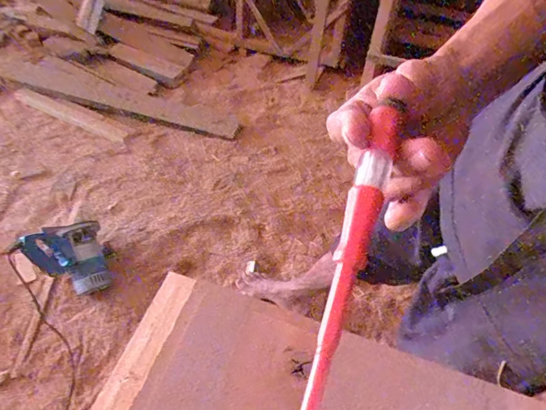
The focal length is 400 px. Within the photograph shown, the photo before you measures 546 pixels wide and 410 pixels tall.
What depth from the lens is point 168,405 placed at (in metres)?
0.398

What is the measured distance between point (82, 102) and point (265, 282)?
1.357m

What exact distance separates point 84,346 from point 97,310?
0.118m

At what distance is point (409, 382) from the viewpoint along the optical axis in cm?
42.1

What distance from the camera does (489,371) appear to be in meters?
0.458

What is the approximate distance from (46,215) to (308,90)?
1427 millimetres

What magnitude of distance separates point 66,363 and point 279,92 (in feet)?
5.454

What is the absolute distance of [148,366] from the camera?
1.436 feet

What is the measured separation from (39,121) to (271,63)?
54.59 inches

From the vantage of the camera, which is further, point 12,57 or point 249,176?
point 12,57

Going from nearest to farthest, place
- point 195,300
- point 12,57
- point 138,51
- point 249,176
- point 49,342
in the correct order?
point 195,300, point 49,342, point 249,176, point 138,51, point 12,57

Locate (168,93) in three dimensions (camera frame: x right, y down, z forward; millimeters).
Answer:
(-618, -654, 2362)

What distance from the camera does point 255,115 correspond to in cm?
209.8

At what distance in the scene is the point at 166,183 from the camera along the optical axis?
1.744m

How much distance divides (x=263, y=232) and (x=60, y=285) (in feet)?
2.403

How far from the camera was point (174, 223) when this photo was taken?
59.97 inches

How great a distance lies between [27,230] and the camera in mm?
1637

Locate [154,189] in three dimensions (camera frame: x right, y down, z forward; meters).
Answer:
(-0.505, -0.066, 1.707)

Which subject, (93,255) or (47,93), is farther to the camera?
(47,93)

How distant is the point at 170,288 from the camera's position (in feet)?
1.650

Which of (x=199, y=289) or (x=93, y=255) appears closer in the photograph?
(x=199, y=289)

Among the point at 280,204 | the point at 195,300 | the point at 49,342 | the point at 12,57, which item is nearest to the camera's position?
the point at 195,300

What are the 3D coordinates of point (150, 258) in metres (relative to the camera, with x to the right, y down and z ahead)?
(-0.438, 0.191, 1.440)
